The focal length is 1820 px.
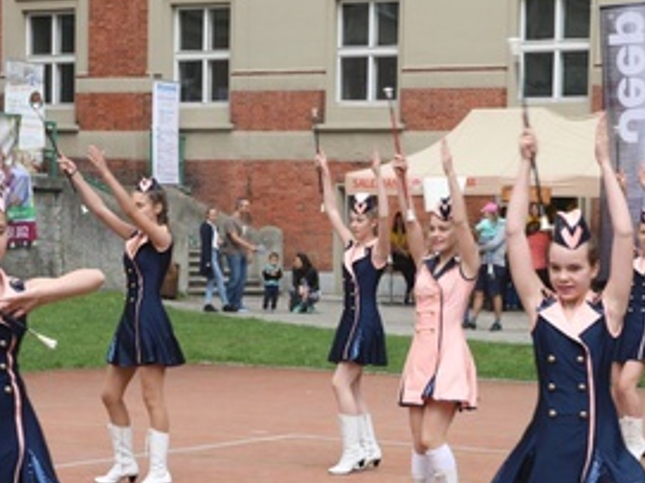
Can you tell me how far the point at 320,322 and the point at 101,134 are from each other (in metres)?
11.8

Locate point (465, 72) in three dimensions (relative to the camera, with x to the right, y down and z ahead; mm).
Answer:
(2791, -3290, 35634)

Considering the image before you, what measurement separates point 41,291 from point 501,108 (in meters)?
27.6

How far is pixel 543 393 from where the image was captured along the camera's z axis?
24.7 ft

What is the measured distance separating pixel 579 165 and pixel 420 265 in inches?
667

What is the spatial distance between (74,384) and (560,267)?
1385cm

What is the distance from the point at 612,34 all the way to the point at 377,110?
13.9 m

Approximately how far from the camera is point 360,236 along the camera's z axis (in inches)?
521

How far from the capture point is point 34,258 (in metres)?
33.3

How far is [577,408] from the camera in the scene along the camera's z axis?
7.38 metres

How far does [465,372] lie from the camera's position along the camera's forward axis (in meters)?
11.3

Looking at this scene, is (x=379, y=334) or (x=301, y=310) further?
(x=301, y=310)

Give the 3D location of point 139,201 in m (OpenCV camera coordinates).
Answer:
(-1.22, -0.26, 12.36)

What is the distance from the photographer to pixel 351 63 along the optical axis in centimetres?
3731

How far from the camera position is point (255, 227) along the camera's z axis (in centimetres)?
3789

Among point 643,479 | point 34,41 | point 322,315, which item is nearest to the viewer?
point 643,479

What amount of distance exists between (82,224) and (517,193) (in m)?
27.4

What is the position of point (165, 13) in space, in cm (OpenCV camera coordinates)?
(-330, -483, 3954)

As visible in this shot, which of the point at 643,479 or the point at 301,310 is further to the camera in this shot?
the point at 301,310

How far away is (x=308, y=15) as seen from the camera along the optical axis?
37.5 meters

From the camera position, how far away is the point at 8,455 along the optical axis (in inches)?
296

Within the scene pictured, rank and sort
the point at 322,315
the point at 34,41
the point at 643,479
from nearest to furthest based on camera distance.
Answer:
1. the point at 643,479
2. the point at 322,315
3. the point at 34,41
